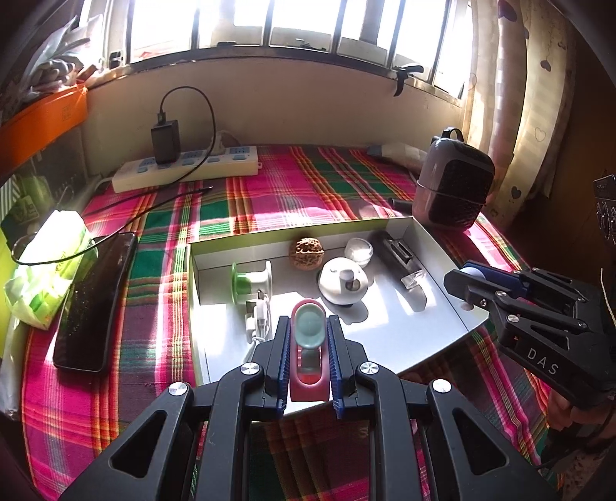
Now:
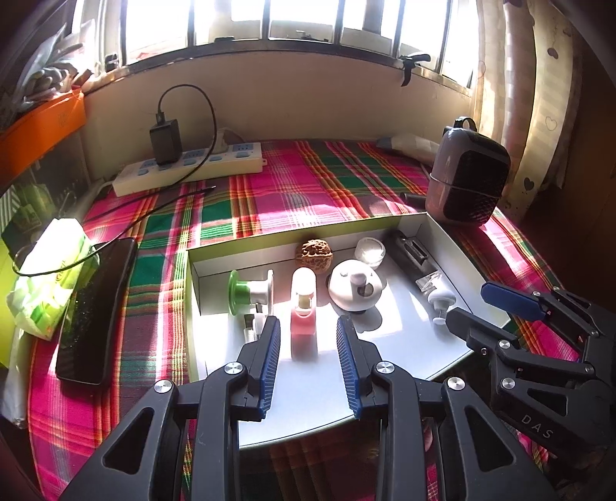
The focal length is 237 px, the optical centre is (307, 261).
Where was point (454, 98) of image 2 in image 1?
[445, 108]
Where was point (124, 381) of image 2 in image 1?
[123, 368]
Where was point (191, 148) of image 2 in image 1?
[189, 148]
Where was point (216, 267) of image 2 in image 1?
[215, 261]
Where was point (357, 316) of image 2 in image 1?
[345, 309]
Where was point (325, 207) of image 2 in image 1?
[317, 210]
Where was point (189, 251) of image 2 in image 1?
[191, 244]
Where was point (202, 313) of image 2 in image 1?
[201, 303]
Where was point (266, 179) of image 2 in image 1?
[261, 182]
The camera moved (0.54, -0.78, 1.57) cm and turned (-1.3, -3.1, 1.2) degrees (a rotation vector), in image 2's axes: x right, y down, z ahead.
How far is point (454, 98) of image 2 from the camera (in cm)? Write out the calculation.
Match in image 1: (445, 108)
Lens distortion: too large to triangulate
Estimated depth ≈ 42.1 cm
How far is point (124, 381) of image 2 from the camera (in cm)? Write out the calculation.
Match in image 1: (123, 368)
Lens distortion: too large to triangulate
Estimated depth ≈ 12.3 cm
